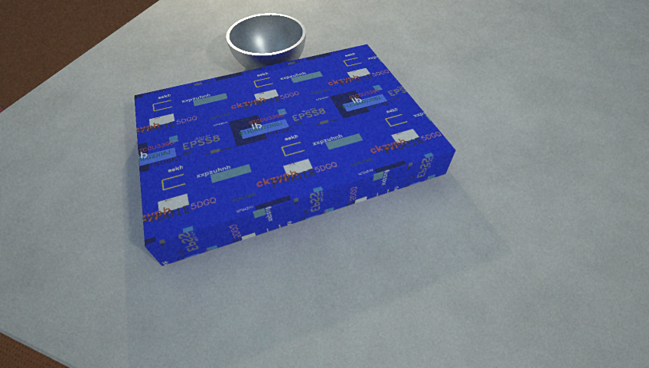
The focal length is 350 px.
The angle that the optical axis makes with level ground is 52°.
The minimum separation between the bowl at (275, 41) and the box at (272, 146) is 0.5 cm.
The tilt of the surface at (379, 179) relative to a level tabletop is 90°.
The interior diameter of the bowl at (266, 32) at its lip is 8.1 cm.
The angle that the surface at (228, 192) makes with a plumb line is 90°.
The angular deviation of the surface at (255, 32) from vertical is 21°.
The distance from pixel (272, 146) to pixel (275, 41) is 19.8 cm.
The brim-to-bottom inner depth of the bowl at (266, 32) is 3.8 cm.
